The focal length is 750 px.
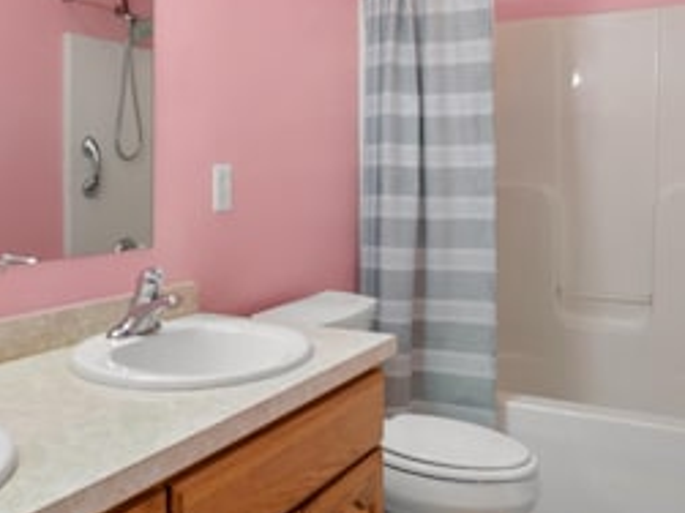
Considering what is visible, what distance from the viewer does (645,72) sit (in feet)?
9.70

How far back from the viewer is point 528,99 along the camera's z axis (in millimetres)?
3125

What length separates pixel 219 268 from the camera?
76.6 inches

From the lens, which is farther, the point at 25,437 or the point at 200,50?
the point at 200,50

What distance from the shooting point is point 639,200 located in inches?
120

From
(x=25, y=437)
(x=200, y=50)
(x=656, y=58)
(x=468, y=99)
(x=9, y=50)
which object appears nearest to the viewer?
(x=25, y=437)

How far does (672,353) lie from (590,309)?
317 millimetres

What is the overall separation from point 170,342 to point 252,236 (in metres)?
0.57

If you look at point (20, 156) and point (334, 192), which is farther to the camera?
point (334, 192)

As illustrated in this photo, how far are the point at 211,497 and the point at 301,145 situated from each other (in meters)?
1.41

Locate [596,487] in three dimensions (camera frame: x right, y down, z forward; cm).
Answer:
(75, 68, 247)

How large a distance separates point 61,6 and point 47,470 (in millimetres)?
966

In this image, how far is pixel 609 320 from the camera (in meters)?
3.13

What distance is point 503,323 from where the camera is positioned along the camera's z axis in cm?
327

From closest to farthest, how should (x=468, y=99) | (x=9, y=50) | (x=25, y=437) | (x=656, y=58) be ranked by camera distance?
(x=25, y=437)
(x=9, y=50)
(x=468, y=99)
(x=656, y=58)

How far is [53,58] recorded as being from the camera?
143cm

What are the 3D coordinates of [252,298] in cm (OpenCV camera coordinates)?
(-26, 11, 209)

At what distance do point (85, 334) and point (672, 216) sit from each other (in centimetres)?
232

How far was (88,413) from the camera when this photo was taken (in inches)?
42.7

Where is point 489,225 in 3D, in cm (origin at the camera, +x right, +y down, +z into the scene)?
(46, -12, 251)

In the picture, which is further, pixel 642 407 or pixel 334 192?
pixel 642 407

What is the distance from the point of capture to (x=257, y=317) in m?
1.96

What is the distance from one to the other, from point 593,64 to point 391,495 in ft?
6.33
